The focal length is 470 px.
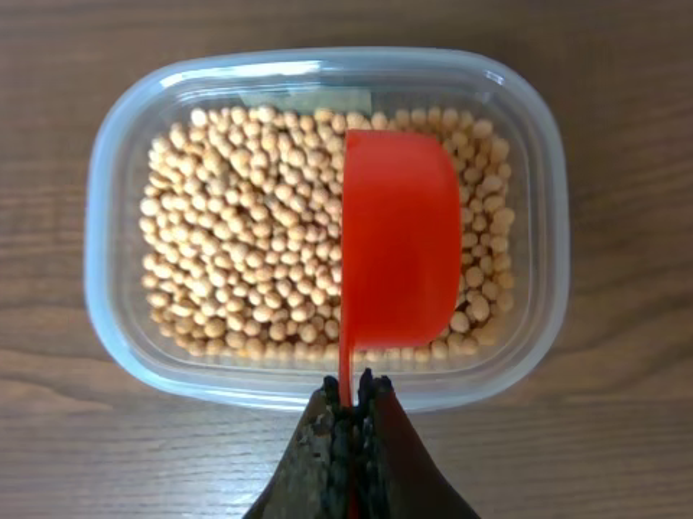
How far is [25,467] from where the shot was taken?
22.9 centimetres

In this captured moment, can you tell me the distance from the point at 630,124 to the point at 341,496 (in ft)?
0.749

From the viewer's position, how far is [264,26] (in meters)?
0.235

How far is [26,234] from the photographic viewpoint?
0.779ft

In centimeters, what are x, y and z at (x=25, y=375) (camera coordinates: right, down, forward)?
(-16.2, 5.9, 23.2)

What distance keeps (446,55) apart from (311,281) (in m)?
0.091

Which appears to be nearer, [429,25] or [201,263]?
[201,263]

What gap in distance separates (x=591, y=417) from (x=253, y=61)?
207mm

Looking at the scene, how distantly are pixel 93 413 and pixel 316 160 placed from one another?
0.169m

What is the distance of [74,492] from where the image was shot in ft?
0.744

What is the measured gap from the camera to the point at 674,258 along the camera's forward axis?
215mm

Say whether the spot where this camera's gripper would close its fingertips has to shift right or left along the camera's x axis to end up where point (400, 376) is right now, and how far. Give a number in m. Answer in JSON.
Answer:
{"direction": "right", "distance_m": 0.019}

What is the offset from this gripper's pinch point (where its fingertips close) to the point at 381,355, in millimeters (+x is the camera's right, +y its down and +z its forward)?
(14, 0, 72)

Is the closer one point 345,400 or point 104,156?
point 345,400

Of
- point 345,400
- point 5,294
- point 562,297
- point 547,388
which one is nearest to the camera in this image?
point 345,400

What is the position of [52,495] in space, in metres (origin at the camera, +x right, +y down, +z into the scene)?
(-0.145, 0.117, 0.227)

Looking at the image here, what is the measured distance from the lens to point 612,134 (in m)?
0.221

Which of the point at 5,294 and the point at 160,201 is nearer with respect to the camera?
the point at 160,201

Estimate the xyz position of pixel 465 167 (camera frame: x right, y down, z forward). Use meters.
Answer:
(0.044, -0.034, 0.173)

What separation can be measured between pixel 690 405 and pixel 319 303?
175 mm

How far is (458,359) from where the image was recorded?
16.1 cm

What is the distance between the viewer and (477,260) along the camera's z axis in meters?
0.172

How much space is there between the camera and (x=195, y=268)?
0.564 ft

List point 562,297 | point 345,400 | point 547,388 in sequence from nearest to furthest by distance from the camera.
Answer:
point 345,400, point 562,297, point 547,388

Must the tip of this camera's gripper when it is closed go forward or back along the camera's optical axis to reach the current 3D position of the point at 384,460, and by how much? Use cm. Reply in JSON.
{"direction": "back", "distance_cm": 3.0}

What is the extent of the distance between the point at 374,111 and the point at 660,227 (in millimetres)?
146

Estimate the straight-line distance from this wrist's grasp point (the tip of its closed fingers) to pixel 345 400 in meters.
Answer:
0.009
